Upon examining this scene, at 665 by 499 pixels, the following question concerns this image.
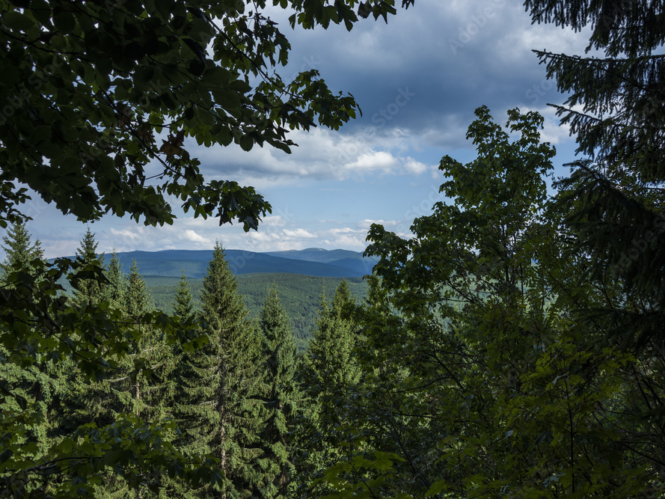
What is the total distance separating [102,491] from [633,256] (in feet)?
72.3

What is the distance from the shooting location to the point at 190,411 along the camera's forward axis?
709 inches

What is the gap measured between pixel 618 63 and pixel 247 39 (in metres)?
4.75

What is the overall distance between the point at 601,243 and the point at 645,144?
81.5 inches

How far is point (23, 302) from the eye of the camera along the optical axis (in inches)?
63.2

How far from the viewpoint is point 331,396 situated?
5273 millimetres

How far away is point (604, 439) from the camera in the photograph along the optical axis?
2129mm

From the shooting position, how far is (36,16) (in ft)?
3.47

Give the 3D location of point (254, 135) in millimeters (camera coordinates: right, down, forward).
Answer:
(-331, -481, 1461)

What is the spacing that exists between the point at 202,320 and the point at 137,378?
0.55 metres

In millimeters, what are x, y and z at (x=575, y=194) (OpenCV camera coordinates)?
(2115, -483, 3122)

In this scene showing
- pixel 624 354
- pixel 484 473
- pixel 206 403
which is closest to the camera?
pixel 624 354

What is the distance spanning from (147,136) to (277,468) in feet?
67.5

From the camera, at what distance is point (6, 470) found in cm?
232

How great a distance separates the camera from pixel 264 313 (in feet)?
69.1

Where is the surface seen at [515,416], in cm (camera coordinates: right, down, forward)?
(124, 113, 241)

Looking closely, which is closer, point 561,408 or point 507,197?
point 561,408

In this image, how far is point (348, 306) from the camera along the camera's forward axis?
6.11 meters

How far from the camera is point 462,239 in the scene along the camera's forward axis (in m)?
6.82

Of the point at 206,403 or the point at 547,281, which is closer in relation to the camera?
the point at 547,281

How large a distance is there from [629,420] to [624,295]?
49.0 inches

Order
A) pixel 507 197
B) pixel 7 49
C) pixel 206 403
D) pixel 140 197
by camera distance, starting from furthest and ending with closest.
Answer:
pixel 206 403
pixel 507 197
pixel 140 197
pixel 7 49

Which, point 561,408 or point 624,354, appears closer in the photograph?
point 561,408
